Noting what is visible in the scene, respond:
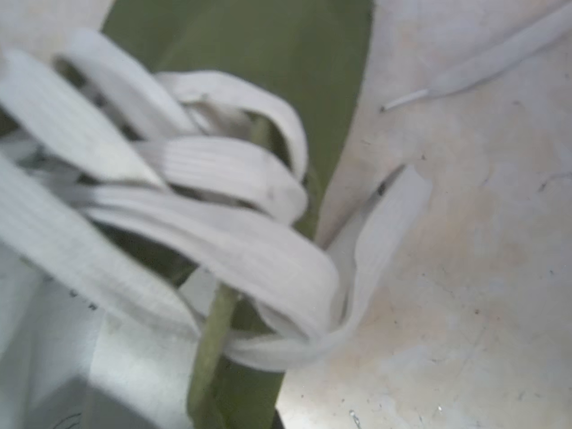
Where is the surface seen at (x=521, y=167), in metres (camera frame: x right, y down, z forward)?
(0.103, -0.019, 0.149)

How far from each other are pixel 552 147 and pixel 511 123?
0.021 meters

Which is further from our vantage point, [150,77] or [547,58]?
[547,58]

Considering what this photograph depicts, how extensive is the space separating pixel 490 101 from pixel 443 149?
0.028 meters

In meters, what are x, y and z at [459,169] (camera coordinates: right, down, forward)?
(0.077, -0.018, 0.147)

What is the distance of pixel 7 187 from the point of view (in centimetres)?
5.0

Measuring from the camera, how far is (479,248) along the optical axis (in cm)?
14.5

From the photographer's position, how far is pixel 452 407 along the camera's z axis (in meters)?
0.140

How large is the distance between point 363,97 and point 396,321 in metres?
0.097

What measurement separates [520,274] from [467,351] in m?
0.040

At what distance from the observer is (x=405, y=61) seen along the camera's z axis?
0.490 ft

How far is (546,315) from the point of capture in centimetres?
14.5

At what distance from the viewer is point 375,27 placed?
15.0 centimetres

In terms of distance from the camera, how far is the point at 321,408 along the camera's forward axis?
0.447ft

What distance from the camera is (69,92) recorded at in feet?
0.190

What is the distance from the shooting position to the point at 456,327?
0.142 m

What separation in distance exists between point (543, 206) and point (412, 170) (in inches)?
2.33

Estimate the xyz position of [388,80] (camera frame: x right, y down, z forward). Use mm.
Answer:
(45, -56, 148)

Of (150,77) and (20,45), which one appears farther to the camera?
(20,45)

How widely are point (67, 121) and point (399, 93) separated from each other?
135 millimetres
